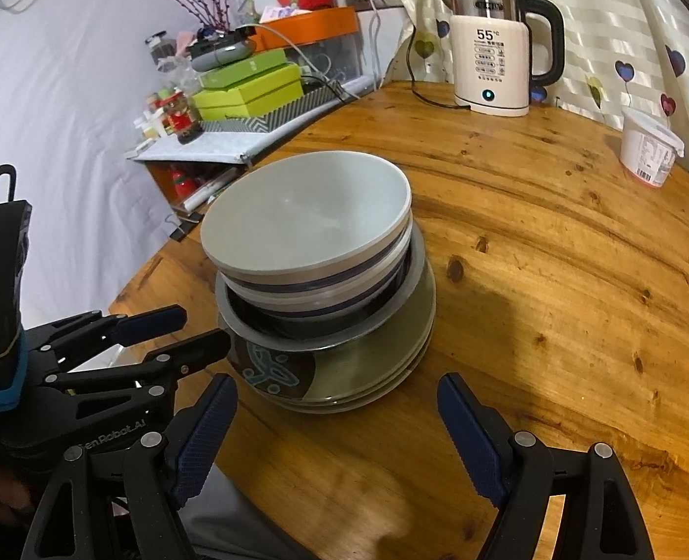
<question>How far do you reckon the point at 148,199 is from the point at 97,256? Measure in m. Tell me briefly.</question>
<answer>0.296 m</answer>
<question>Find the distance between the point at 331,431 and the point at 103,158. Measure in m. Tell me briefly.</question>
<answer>Somewhere around 1.127 m.</answer>
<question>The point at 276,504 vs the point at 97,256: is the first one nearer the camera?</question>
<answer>Yes</answer>
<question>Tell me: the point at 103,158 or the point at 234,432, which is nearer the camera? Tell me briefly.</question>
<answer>The point at 234,432 is nearer.</answer>
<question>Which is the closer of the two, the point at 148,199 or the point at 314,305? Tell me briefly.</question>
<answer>It's the point at 314,305.</answer>
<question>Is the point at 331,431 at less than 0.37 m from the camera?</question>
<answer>Yes</answer>
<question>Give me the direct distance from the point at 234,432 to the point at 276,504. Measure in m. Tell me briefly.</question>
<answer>Around 0.058 m, point to point.</answer>
